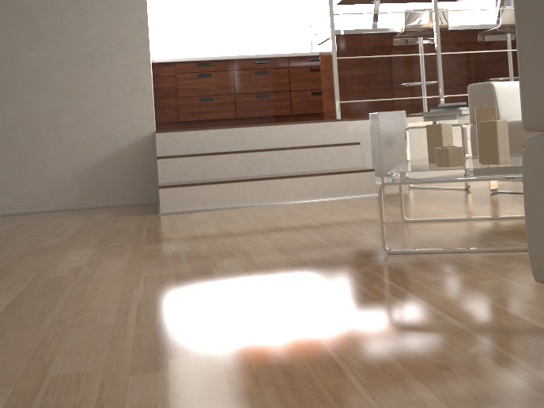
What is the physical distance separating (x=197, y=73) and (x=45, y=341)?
20.1ft

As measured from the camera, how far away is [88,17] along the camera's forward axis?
4298 millimetres

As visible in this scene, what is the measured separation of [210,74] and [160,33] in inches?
38.5

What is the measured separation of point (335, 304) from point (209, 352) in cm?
38

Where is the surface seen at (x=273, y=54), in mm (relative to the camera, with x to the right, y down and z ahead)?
(11, -1625, 7438)

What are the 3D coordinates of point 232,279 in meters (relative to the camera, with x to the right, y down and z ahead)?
(-0.11, 0.20, 1.95)

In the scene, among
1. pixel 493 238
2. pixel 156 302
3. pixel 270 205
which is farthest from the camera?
pixel 270 205

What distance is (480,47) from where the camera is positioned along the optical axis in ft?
19.9

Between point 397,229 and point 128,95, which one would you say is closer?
point 397,229

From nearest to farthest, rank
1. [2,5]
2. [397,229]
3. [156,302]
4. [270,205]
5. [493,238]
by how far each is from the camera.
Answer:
[156,302], [493,238], [397,229], [270,205], [2,5]

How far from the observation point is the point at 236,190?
149 inches

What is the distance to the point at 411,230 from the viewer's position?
8.43 feet

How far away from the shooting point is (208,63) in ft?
24.2

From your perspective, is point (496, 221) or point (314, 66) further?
point (314, 66)

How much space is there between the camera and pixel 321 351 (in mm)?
1274

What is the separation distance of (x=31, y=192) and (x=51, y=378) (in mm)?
3307

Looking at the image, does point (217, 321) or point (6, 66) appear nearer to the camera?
point (217, 321)

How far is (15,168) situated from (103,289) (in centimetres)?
266

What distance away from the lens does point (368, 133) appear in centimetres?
466

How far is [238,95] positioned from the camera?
7.45 metres

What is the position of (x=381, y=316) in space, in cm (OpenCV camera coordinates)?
(23, 23, 147)

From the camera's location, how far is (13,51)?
4247 millimetres

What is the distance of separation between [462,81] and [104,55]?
10.8 ft
